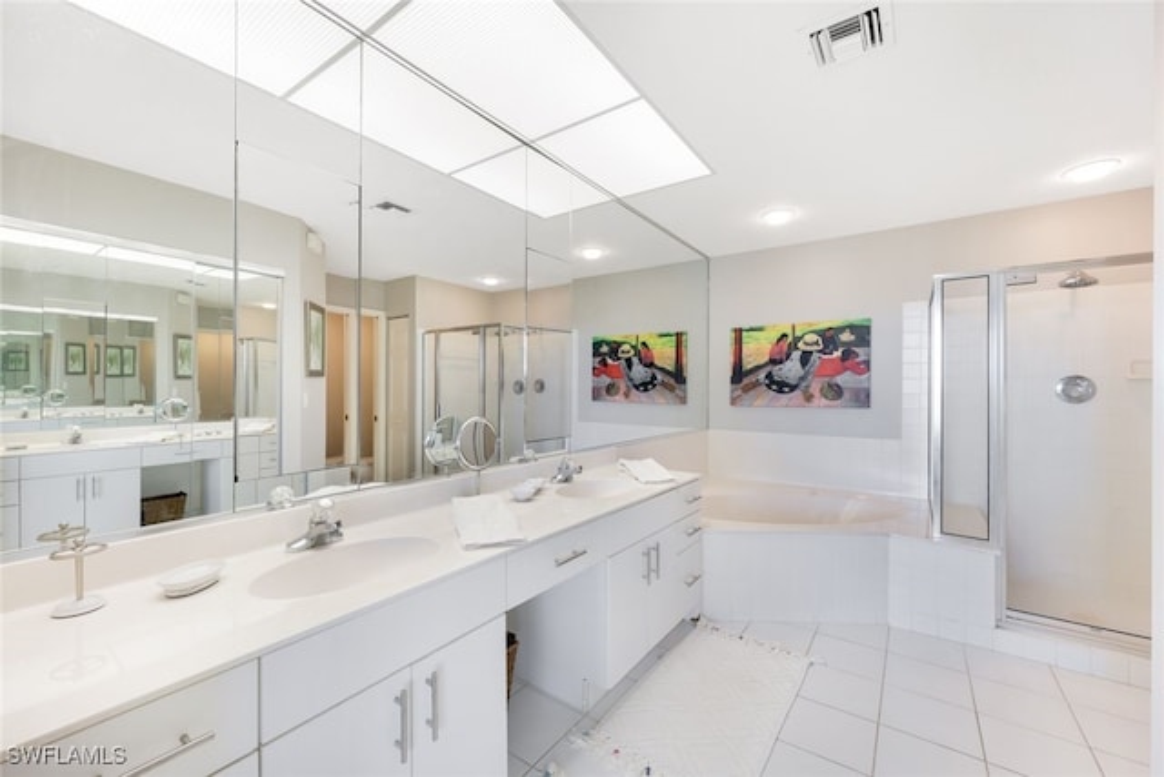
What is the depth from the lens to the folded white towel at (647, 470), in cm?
233.2
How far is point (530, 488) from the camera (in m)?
1.85
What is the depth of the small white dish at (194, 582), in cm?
98.4
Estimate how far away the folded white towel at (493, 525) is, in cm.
143.3
